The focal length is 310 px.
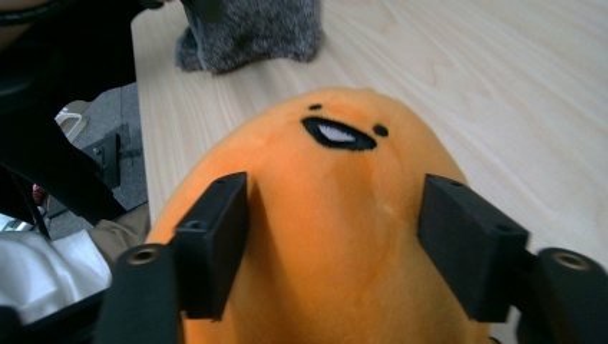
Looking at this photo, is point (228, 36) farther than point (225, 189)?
Yes

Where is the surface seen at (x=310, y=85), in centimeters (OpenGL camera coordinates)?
(0.6, 7.5, -26.8)

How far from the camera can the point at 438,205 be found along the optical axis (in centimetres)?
8.3

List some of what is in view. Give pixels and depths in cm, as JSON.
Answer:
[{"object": "cloth", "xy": [251, 29], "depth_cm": 28.1}]

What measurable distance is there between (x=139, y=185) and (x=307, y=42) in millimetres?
1138

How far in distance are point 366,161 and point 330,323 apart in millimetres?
44

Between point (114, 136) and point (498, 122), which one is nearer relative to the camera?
point (498, 122)

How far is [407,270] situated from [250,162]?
2.14 inches

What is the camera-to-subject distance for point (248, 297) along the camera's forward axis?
86 millimetres

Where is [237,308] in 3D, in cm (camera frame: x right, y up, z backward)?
(-1.9, -3.8, -8.7)

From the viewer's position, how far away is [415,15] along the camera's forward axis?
0.926 feet

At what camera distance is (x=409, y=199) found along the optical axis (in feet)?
0.302

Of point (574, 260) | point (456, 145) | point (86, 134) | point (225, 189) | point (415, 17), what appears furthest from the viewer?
point (86, 134)

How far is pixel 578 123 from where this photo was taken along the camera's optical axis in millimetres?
190

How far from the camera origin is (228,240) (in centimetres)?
7.4

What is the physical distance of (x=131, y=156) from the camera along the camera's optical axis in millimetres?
1295

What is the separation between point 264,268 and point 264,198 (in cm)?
1.9

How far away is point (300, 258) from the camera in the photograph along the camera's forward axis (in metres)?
0.081
